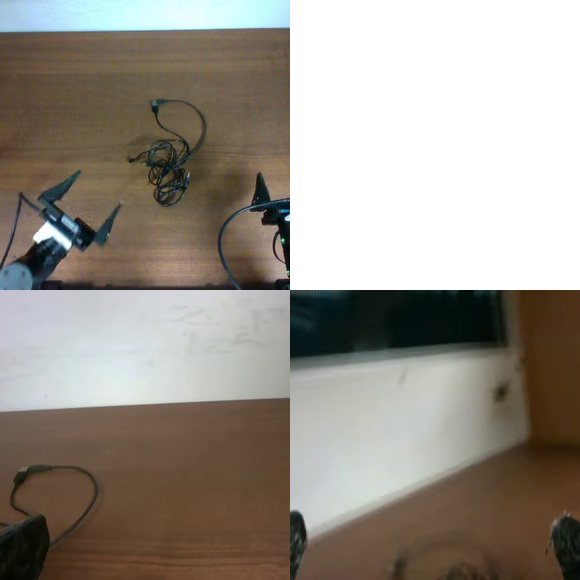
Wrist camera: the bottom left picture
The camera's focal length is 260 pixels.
Hey, which is nearer the camera, the spot at column 267, row 474 or the white wall at column 162, row 345? -> spot at column 267, row 474
How far away does the spot at column 176, row 511 sit from the point where this was shot (cm)? Digits only. -> 32.6
Distance from camera to the spot at column 161, row 420 minus distance to the spot at column 57, row 459: what is it (cm)? Digits only. -> 7.8
Is the spot at column 9, row 395 less than 32 cm from the camera? Yes or no? -> No
The spot at column 207, row 466 and the spot at column 22, row 353: how much farther off is the second one (cm)? Digits only. -> 22.4
So how far is the spot at column 22, row 353 from the white wall at column 162, row 345 (cm)? Digits only. -> 31.6
Any idea how far the spot at column 267, row 474 is from the spot at column 207, row 466 (cm)? Digits only. -> 8.8
